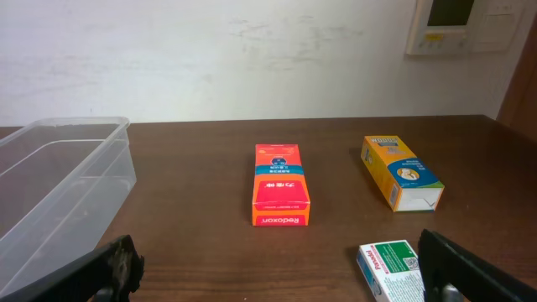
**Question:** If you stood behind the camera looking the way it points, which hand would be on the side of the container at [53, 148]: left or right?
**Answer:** Left

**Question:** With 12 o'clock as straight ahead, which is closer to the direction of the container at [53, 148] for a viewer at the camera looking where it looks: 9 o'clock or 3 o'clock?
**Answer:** 9 o'clock

